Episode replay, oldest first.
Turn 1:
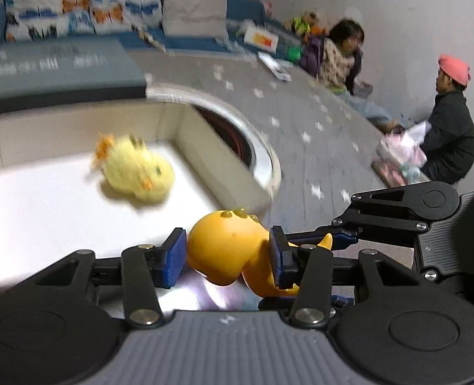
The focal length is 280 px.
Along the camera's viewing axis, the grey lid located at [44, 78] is 27.4 centimetres out.
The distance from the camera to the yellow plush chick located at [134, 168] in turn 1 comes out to 26.0 centimetres.
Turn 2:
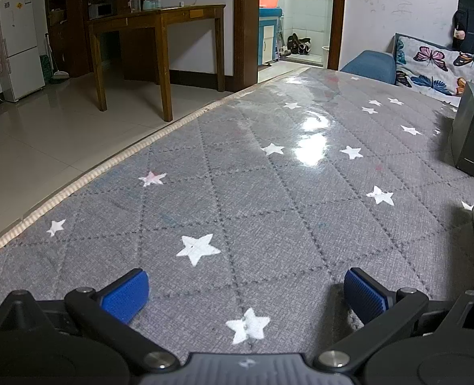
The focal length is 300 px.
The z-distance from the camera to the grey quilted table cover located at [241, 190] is 22.8 centimetres.
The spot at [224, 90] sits 247.3 centimetres from the camera.
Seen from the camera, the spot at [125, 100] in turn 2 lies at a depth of 241.3 centimetres.
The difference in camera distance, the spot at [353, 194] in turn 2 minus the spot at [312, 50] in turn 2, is -360.7 centimetres.
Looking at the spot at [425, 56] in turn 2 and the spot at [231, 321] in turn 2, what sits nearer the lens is the spot at [231, 321] in turn 2.
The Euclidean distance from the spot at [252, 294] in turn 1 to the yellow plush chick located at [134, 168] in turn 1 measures 16.7 centimetres.
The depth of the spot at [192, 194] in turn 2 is 22.3 centimetres.
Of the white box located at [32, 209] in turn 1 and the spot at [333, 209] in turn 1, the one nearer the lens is the white box located at [32, 209] in turn 1.
